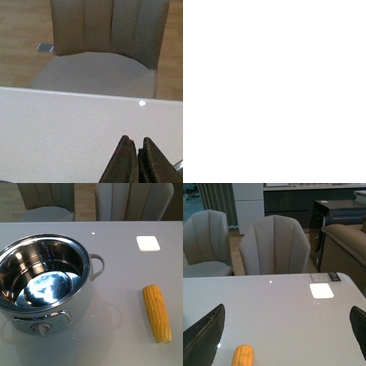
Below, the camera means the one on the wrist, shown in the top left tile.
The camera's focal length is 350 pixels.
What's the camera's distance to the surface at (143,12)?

about 136.6cm

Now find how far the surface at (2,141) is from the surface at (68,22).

about 91.5cm

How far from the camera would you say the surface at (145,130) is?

about 65.9cm

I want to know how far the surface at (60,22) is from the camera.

about 144.3cm

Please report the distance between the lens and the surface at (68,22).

about 146.1cm

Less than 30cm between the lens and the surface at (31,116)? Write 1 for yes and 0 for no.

0

